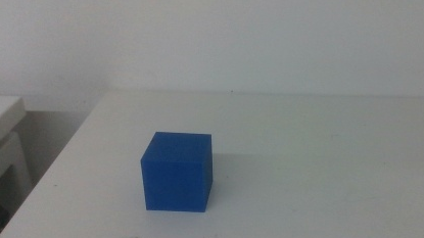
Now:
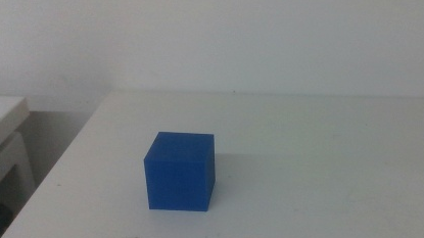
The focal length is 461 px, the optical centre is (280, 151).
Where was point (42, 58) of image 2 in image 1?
[38, 58]
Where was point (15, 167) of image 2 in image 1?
[12, 167]
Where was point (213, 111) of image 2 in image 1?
[210, 111]
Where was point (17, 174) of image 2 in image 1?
[14, 174]
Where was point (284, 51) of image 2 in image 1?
[282, 51]
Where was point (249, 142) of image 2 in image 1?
[247, 142]
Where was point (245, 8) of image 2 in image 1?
[243, 7]
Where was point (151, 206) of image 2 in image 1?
[149, 207]
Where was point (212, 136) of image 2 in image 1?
[209, 136]
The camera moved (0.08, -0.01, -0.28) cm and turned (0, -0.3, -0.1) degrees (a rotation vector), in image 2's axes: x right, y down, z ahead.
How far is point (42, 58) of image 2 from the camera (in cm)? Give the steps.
Same point in image 1: (38, 58)
Lens distortion: small
With the camera's turn undone = (38, 58) rotated by (0, 0.3, 0.1) degrees = (41, 58)
Disparity in x = 41 - 42 = -1 px, too small to triangulate
Depth by eye: about 63.2 cm
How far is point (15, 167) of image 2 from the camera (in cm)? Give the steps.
Same point in image 1: (12, 167)
Lens distortion: small
With the camera's turn undone = (12, 167) rotated by (0, 0.3, 0.1) degrees = (15, 166)
Disparity in y = 166 - 167 = -1 px, too small to triangulate
Depth by eye: about 61.2 cm
